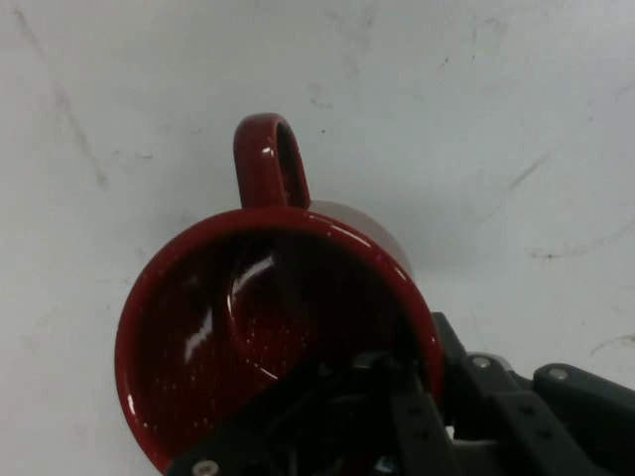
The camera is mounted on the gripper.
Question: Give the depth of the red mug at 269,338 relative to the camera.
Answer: 22 cm

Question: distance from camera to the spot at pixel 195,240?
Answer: 16 cm

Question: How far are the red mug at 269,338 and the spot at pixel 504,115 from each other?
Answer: 14 cm

